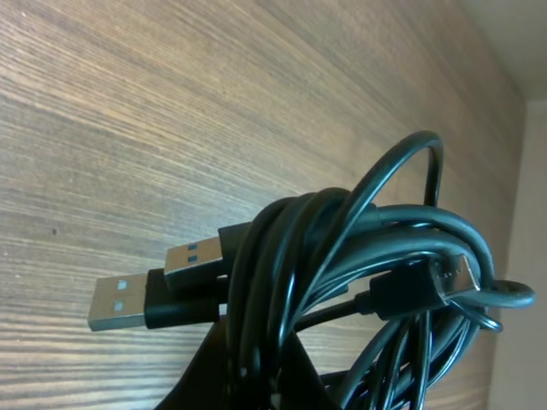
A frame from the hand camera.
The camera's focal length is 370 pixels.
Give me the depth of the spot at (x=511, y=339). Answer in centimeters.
75.7 cm or so.
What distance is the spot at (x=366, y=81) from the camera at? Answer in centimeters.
The camera is 43.3 cm from the spot at (x=366, y=81).
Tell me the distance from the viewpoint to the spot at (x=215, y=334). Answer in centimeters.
That's 8.0 cm.
